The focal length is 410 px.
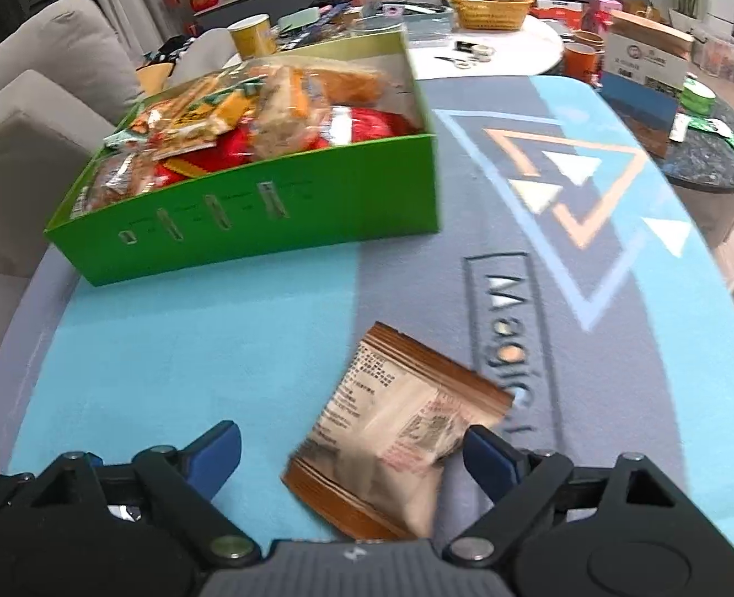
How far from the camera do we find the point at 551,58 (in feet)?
1.96

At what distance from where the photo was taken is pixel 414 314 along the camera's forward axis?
209 mm

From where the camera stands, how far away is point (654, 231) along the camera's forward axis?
0.21 m

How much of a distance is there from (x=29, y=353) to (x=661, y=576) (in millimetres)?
388

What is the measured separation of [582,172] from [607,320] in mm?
126

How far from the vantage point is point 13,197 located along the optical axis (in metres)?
0.42

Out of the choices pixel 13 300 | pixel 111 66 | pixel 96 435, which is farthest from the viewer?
pixel 13 300

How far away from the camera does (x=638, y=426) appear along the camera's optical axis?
0.15 m

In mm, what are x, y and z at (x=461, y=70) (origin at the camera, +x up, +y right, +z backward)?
(374, 155, -584)

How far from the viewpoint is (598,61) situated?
0.60 meters

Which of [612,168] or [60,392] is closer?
[60,392]

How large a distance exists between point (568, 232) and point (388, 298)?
118 mm

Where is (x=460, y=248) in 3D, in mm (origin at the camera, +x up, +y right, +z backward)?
(29, 54, -230)

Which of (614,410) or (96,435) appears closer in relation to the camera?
(614,410)

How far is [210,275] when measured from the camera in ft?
0.84

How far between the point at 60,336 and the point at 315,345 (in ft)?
0.71

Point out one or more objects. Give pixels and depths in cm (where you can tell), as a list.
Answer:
- round table [502,47]: 63.6 cm
- green box [260,212]: 22.7 cm
- dark side table [706,146]

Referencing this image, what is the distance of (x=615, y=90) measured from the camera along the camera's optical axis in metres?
0.50
